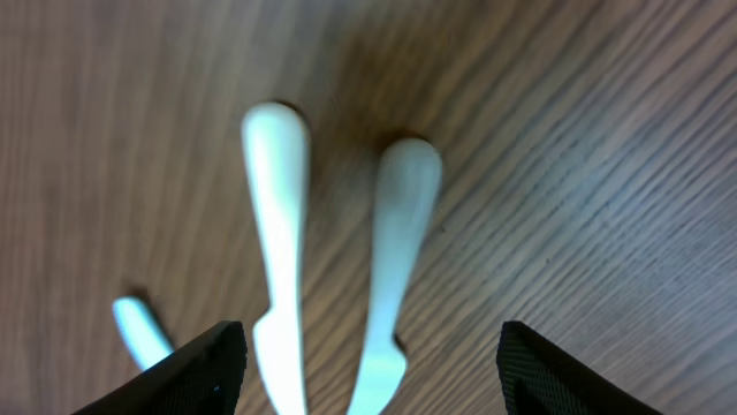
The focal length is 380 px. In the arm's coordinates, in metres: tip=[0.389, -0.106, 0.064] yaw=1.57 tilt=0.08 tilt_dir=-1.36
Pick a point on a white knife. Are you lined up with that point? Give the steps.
White knife: pixel (410, 165)
Spot straight below the gripper: (378, 225)
Gap right in the picture ≈ 0.012 m
Gap up in the picture ≈ 0.025 m
Picture right, in the arm's axes = (cos(yaw), sin(yaw)) = (cos(1.57), sin(1.57)) = (0.001, 1.000)
Picture up, in the arm's axes = (-sin(yaw), cos(yaw)) = (-1.000, 0.001)
Move = gap right * picture right + gap up * picture up = 0.012 * (0.001, 1.000) + 0.025 * (-1.000, 0.001) = (-0.025, 0.012) m
New position = tip + move = (0.389, -0.106) + (-0.025, 0.012) = (0.364, -0.094) m
Distance to move = sqrt((-0.025)^2 + 0.012^2) = 0.028 m
Lined up (within 0.02 m)? 0.028 >= 0.02, so no
